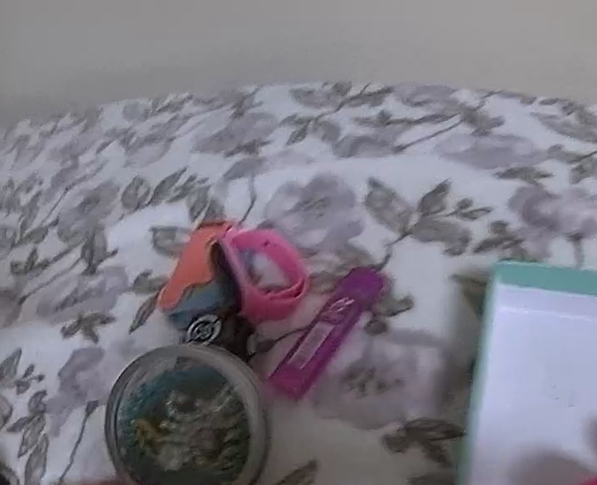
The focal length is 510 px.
est. distance point (54,353) to point (55,380) (mm): 22
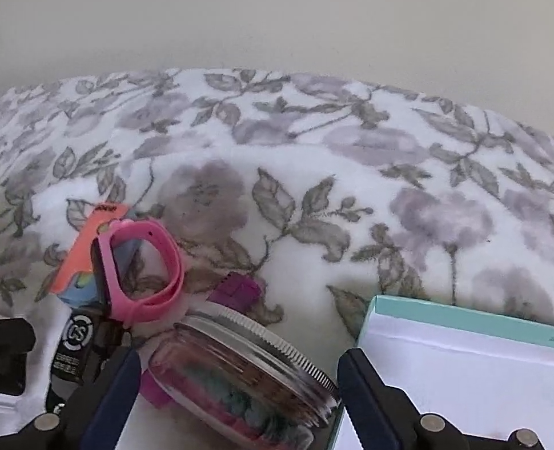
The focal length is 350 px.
est. distance point (112,157) to point (138,160) (mm): 45
